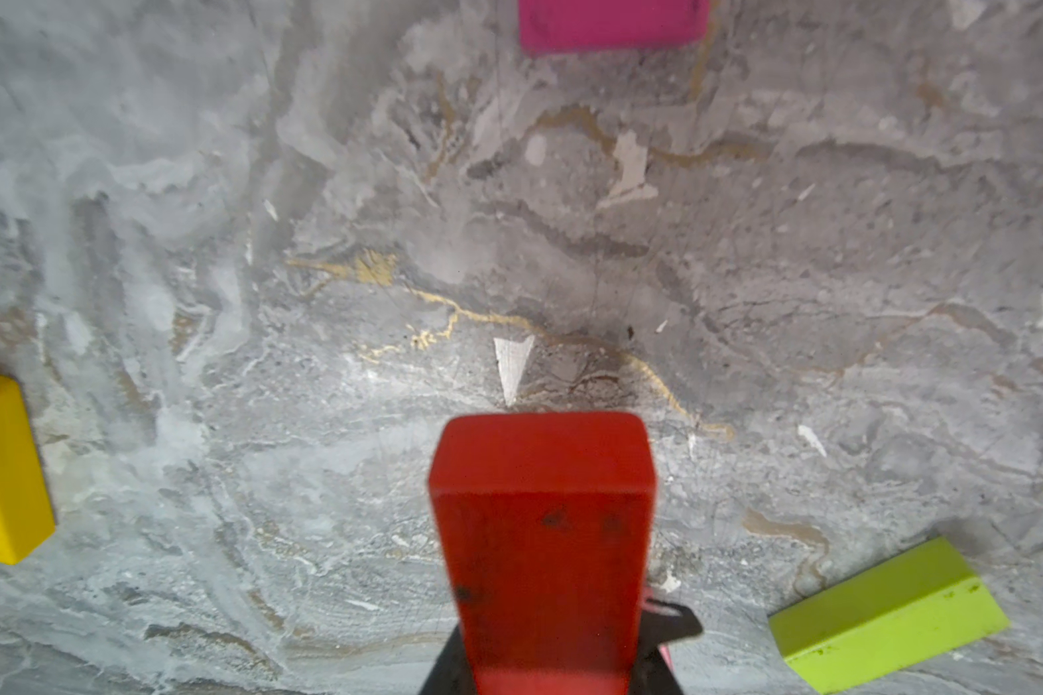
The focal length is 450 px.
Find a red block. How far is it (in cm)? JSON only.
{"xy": [540, 485], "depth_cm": 5.3}
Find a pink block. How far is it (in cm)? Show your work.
Location: (561, 26)
Edge pixels: (520, 26), (705, 26)
Span in the image = 705 - 520 = 185 px
True span ≈ 2.8 cm
Distance = focal length · true span / span in the image = 450 · 2.8 / 185 = 6.8 cm
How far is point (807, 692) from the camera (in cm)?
18.2
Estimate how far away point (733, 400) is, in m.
0.114
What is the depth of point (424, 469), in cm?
12.8
